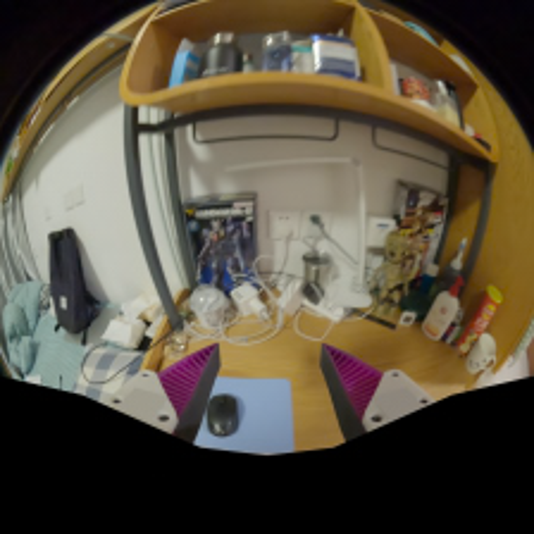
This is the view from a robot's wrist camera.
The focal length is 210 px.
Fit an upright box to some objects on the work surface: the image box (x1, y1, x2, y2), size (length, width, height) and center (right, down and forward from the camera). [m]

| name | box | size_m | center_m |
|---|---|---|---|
| white power adapter | [279, 279, 305, 317] | [0.075, 0.032, 0.098] | [0.061, 0.094, 0.554] |
| white power adapter | [231, 284, 269, 322] | [0.111, 0.065, 0.065] | [-0.049, 0.109, 0.570] |

